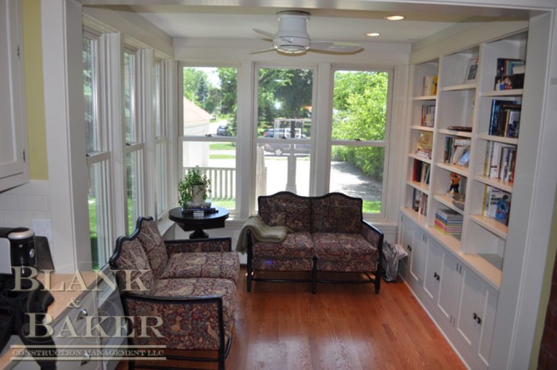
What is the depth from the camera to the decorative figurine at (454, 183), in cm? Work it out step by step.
Edge pixels: (456, 173), (452, 194)
True span across the view ~ 20.2 cm
Apparent span = sqrt((456 - 452)**2 + (194 - 173)**2) = 21 px
Focal length ~ 430 px
Depth = focal length * true span / apparent span = 430 * 20.2 / 21 = 413.6 cm
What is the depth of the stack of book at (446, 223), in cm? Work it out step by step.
Edge pixels: (434, 222), (462, 222)
True span across the view ~ 26.7 cm
Apparent span = 462 - 434 = 28 px
Depth = focal length * true span / apparent span = 430 * 26.7 / 28 = 410.0 cm
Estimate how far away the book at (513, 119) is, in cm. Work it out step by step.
Edge pixels: (513, 105), (510, 137)
True span across the view ~ 23.4 cm
Apparent span = sqrt((513 - 510)**2 + (137 - 105)**2) = 32 px
Depth = focal length * true span / apparent span = 430 * 23.4 / 32 = 314.4 cm
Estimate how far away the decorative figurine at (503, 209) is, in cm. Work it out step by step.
Edge pixels: (505, 194), (501, 223)
True span across the view ~ 22.4 cm
Apparent span = sqrt((505 - 501)**2 + (223 - 194)**2) = 29 px
Depth = focal length * true span / apparent span = 430 * 22.4 / 29 = 332.1 cm
